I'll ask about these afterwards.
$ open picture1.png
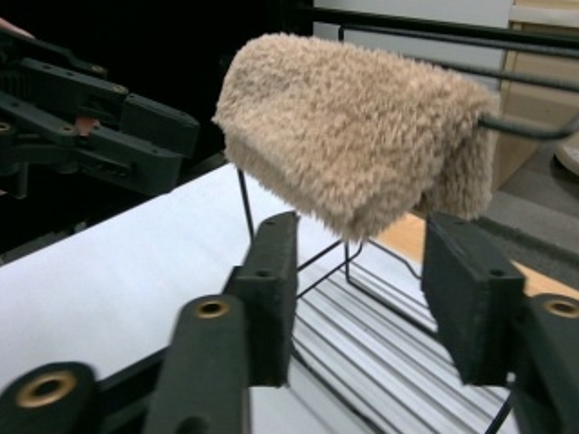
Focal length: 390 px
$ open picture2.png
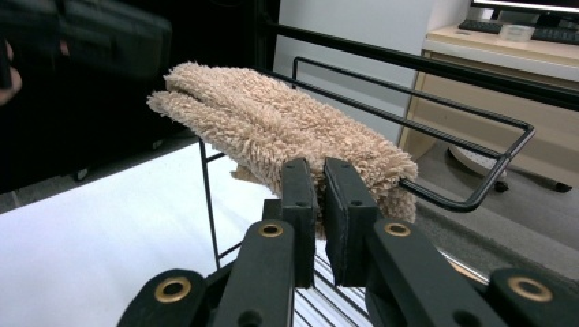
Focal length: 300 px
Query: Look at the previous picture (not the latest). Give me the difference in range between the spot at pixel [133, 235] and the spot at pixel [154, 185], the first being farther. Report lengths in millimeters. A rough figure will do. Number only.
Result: 347
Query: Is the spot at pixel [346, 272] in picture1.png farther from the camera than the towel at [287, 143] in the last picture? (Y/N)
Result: Y.
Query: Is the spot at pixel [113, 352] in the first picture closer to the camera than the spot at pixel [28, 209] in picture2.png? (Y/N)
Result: Y.
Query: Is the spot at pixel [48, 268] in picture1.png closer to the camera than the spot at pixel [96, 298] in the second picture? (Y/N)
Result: N.
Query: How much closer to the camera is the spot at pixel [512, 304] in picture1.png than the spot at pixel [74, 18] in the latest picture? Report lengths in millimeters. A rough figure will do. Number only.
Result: 68
